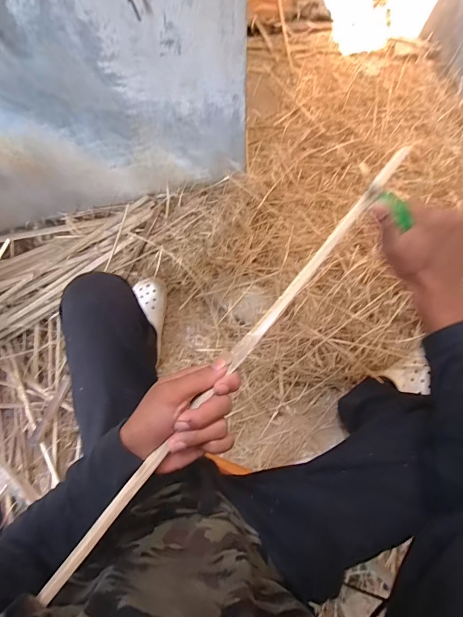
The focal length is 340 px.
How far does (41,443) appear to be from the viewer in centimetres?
83.8

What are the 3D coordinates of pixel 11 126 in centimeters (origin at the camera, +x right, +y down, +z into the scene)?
(-44.8, -37.0, 71.4)

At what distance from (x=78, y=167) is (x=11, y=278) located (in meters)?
0.350

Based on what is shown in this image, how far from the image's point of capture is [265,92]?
1.143m

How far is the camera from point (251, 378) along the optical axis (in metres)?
0.827

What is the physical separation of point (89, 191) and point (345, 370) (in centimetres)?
81.0

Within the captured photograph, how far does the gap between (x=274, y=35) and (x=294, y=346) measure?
1121 millimetres

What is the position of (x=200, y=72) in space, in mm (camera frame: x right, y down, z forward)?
(-60, -465, 688)

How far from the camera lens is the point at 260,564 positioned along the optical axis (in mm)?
428

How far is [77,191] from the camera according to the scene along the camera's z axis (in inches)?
36.77

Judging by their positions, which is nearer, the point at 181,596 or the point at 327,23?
the point at 181,596

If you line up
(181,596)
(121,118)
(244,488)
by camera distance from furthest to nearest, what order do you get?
(121,118), (244,488), (181,596)

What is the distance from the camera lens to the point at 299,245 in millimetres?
830

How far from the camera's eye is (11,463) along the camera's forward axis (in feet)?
2.733

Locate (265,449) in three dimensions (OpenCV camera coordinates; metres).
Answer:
(0.082, 0.343, 0.817)

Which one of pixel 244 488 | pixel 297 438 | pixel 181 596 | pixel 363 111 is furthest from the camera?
pixel 363 111

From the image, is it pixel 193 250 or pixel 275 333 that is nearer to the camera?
pixel 275 333

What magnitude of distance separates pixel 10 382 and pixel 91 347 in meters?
0.587

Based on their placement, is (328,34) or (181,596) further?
(328,34)

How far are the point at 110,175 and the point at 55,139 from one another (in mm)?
170

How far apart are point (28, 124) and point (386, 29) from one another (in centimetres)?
121.1

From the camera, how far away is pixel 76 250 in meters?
0.949

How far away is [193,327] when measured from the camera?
917mm
